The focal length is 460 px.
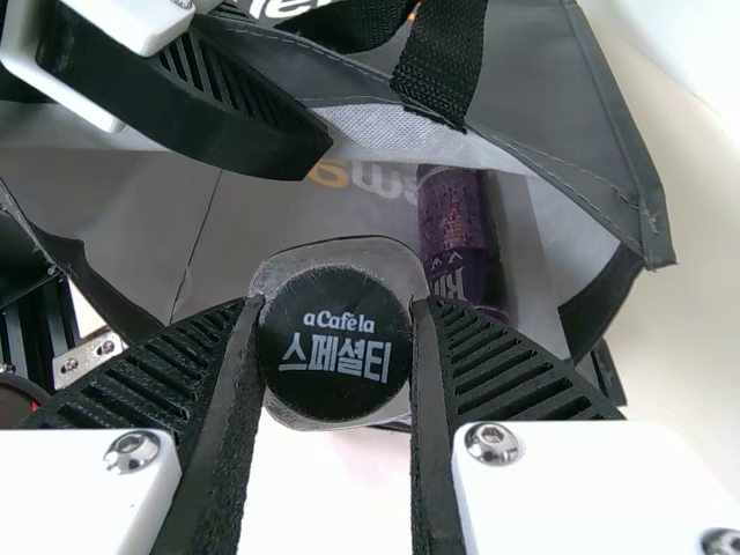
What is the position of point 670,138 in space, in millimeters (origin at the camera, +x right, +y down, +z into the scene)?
(257, -119, 385)

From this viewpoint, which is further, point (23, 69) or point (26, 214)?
point (26, 214)

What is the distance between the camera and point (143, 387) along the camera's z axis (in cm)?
8.1

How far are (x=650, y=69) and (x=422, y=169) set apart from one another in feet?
0.807

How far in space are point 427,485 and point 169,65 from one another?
13.3cm

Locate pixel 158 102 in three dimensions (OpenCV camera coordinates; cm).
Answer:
(-6.3, -5.2, 13.3)

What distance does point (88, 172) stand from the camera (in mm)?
206

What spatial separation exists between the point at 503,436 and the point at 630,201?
12.8 cm

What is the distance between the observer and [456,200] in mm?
323

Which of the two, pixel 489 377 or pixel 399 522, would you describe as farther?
pixel 399 522

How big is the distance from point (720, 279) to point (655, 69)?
0.206 metres

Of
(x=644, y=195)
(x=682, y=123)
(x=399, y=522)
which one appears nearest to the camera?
(x=644, y=195)

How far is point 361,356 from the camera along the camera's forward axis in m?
0.104

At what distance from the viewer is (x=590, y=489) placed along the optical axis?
0.057 meters

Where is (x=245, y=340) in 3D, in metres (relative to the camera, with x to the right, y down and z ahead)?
(-0.027, 0.014, 0.099)

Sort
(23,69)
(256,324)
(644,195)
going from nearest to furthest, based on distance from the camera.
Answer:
(256,324), (23,69), (644,195)

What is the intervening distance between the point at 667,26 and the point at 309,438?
45.1 cm

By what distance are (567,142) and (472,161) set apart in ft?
0.124

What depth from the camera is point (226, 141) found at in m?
0.147

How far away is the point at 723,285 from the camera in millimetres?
334

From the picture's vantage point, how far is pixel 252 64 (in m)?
0.160

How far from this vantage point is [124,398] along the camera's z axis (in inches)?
3.09

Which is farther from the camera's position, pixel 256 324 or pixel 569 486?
pixel 256 324
